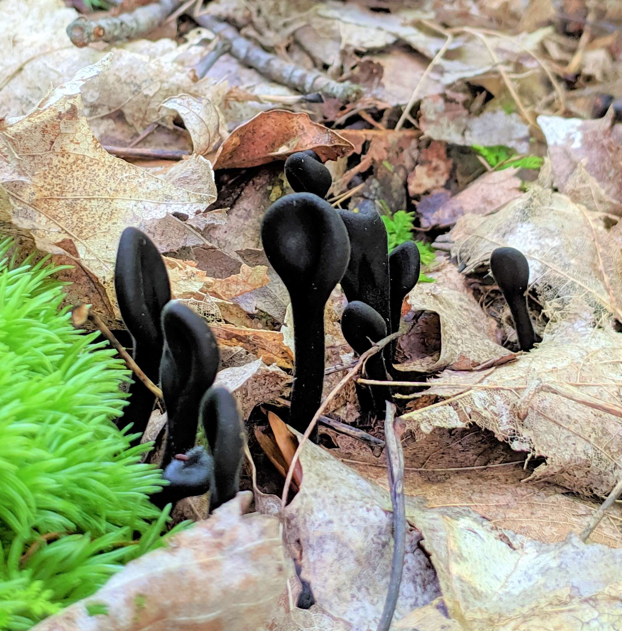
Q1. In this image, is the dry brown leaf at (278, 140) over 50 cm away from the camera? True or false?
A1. false

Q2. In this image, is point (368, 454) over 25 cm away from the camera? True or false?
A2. false

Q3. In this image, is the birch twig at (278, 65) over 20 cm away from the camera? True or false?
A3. true

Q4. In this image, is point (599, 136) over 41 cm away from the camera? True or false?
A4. false

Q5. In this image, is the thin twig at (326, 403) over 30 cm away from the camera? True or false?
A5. false

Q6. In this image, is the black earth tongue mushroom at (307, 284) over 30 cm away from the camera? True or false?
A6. false

